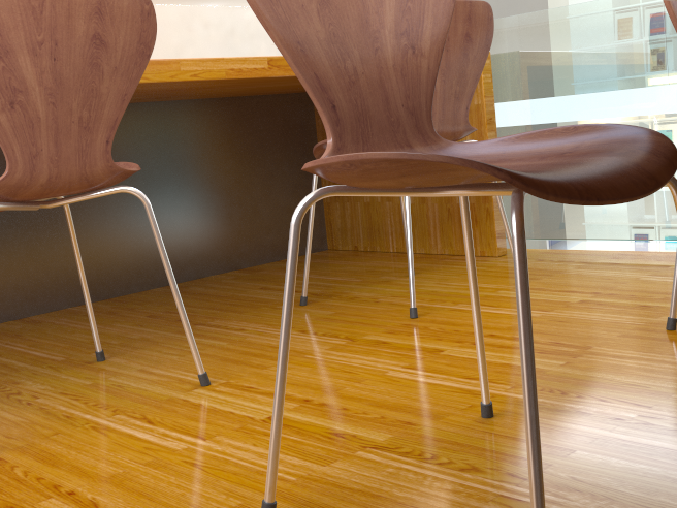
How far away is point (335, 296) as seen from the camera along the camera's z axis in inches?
92.1

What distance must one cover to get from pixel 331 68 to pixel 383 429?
54 centimetres

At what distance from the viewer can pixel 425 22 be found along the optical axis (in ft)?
3.83

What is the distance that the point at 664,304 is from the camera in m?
1.92

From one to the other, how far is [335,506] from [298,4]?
57 cm

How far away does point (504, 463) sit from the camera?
1148 mm

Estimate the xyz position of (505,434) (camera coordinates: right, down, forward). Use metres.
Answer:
(0.22, 0.24, 1.25)

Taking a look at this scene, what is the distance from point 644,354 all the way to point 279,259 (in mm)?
1682

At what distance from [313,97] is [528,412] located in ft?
1.42

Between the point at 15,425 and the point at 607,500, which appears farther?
the point at 15,425

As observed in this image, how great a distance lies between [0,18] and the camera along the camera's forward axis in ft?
4.38

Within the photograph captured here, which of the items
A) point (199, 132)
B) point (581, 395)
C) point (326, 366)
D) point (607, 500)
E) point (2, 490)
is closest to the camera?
point (607, 500)

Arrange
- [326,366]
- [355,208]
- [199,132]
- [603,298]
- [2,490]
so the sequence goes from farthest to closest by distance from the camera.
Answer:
[355,208], [199,132], [603,298], [326,366], [2,490]

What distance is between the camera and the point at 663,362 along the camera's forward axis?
151 centimetres

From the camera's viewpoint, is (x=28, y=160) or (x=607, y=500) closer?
(x=607, y=500)

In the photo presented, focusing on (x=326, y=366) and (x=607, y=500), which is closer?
(x=607, y=500)

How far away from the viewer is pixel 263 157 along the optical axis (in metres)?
3.02

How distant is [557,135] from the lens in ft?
3.71

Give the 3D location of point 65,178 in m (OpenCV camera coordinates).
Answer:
(-0.44, -0.12, 1.46)

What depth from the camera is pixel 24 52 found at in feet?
4.48

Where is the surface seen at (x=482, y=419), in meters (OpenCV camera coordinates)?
(0.20, 0.23, 1.31)

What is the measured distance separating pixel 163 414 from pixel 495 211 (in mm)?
1487

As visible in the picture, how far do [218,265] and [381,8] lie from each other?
1866 mm
